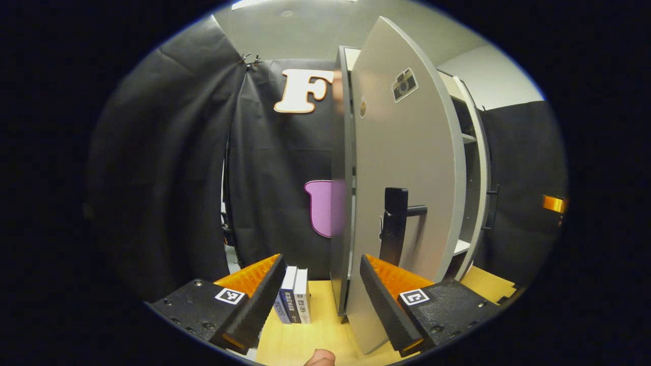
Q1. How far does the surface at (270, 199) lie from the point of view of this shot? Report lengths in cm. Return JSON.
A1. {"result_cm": 62.3}

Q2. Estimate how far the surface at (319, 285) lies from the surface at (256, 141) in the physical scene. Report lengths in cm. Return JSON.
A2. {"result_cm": 79.9}

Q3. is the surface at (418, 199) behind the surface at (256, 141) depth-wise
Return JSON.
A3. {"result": false}

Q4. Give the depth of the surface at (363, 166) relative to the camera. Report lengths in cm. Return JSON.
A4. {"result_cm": 29.1}

